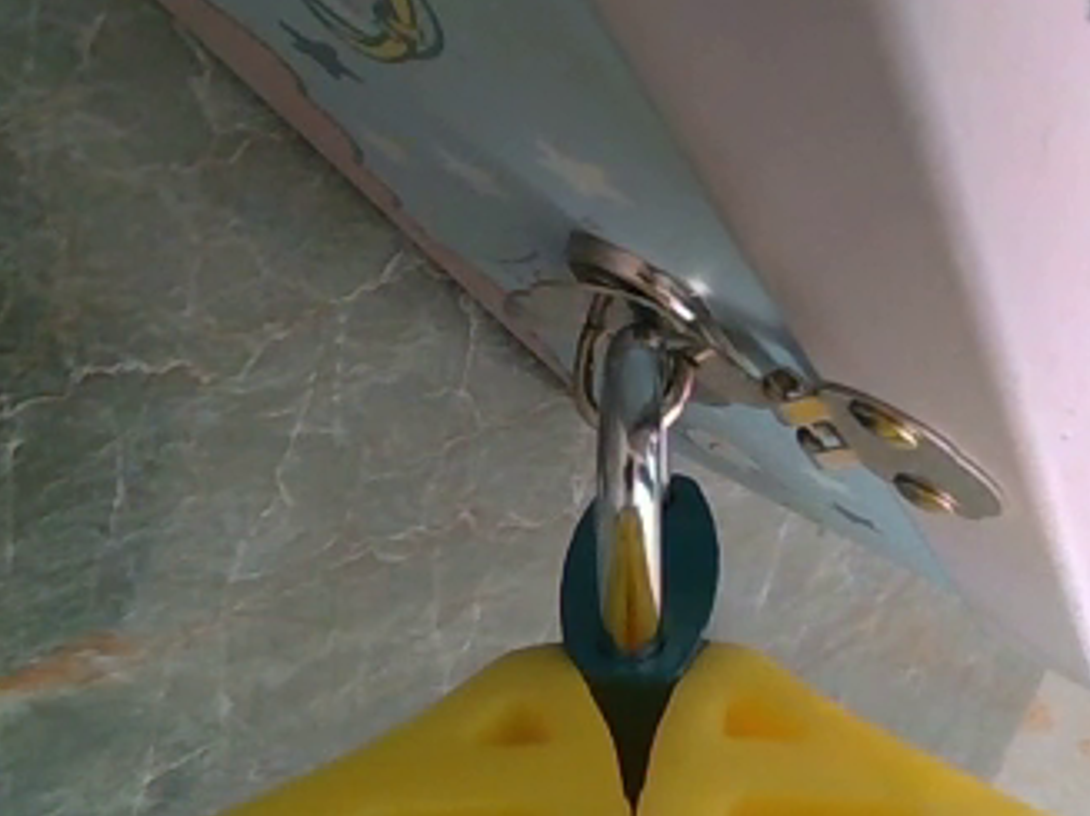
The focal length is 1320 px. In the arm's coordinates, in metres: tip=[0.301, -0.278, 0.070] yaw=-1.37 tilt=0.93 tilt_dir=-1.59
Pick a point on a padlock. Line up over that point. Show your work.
Padlock: at (678, 597)
Spot straight below the gripper: (140, 405)
Offset right in the picture ≈ 0.007 m
Offset up in the picture ≈ 0.009 m (measured parallel to the ground, though from here the point appears below the landing spot)
Picture right, in the arm's axes = (cos(yaw), sin(yaw)) = (cos(-1.37), sin(-1.37)) = (0.199, -0.980)
Picture up, in the arm's axes = (-sin(yaw), cos(yaw)) = (0.980, 0.199)
Move = offset right × picture right + offset up × picture up = 0.007 × (0.199, -0.980) + 0.009 × (0.980, 0.199) = (0.010, -0.005) m
New position = tip + move = (0.301, -0.278) + (0.010, -0.005) = (0.311, -0.283) m
Length of the move = √(0.010² + (-0.005)²) = 0.011 m
Lined up to begin with (within 0.02 m)? 0.011 < 0.02, so yes
